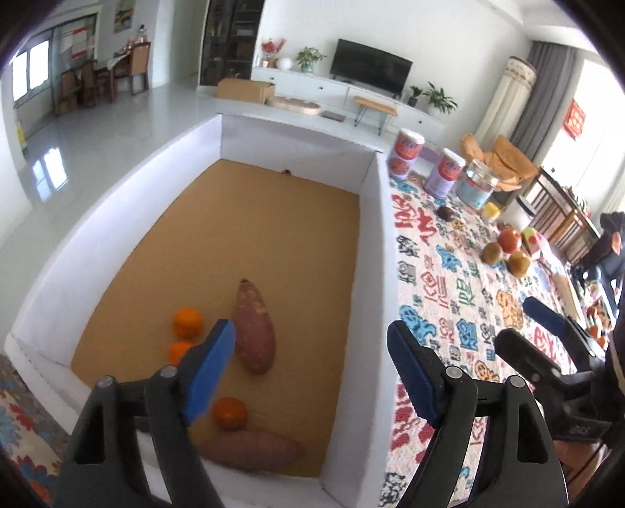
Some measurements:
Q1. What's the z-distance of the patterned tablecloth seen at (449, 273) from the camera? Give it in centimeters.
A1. 36.2 cm.

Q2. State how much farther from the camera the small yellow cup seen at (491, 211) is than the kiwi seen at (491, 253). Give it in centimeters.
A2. 11.9 cm.

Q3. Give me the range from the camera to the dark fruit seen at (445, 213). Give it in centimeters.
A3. 46.0 cm.

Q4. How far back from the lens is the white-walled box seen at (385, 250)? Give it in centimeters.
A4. 21.3 cm.

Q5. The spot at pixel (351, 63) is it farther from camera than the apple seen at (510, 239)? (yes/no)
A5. Yes.

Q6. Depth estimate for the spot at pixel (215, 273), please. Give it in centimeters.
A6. 26.8 cm.

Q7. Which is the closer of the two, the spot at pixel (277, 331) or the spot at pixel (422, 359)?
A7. The spot at pixel (422, 359).

